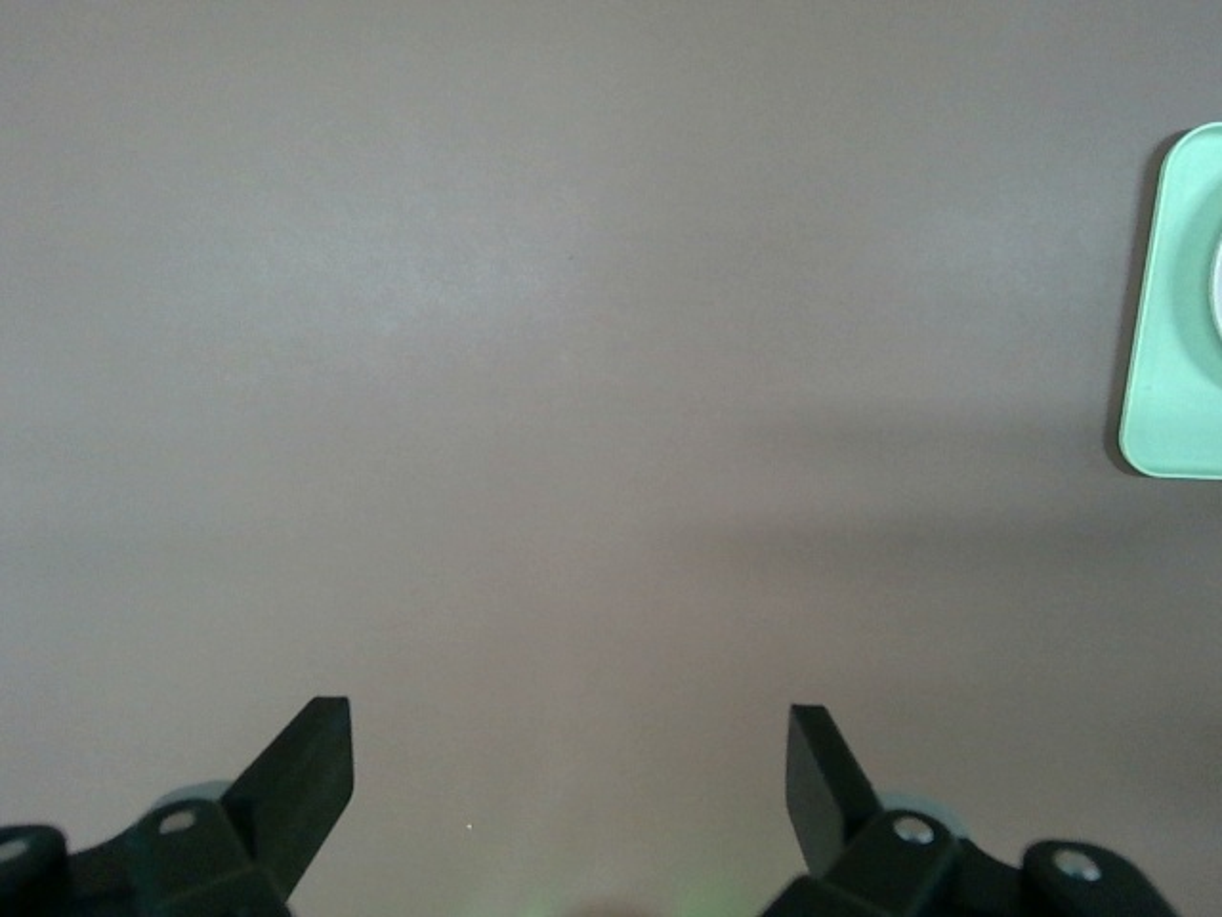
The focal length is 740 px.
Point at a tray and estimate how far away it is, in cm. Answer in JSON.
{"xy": [1173, 396], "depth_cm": 58.1}
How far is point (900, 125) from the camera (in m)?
0.56
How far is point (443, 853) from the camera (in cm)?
68.0
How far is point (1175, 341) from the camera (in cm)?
57.3
